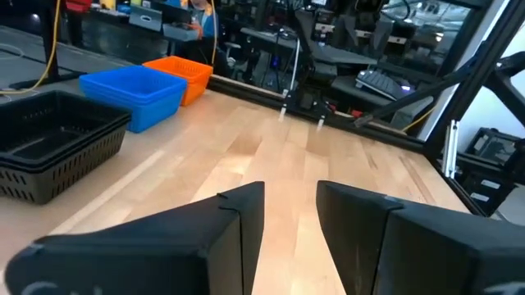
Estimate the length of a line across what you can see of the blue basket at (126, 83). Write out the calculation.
Actual size ≈ 18.0 cm
Edge pixels: (79, 80), (176, 111)
Apparent size = √((176 − 79)² + (111 − 80)²) = 102 px
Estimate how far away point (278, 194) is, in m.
0.408
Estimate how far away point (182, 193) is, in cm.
35.4
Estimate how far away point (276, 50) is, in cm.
108.7
